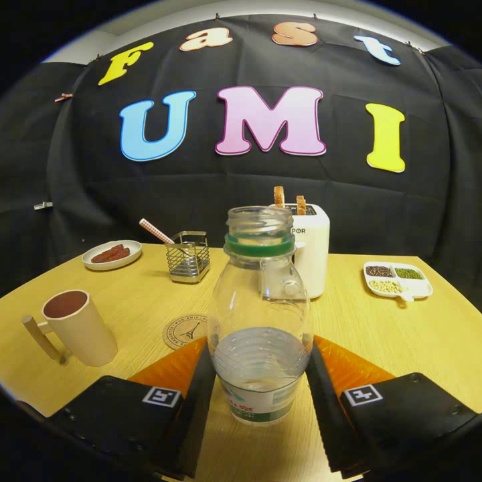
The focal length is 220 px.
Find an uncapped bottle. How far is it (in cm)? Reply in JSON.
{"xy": [260, 314], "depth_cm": 9.2}
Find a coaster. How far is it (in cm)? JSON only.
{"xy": [183, 331], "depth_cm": 28.2}
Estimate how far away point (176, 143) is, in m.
0.620
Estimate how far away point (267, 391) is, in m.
0.097
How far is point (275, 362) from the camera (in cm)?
9.4
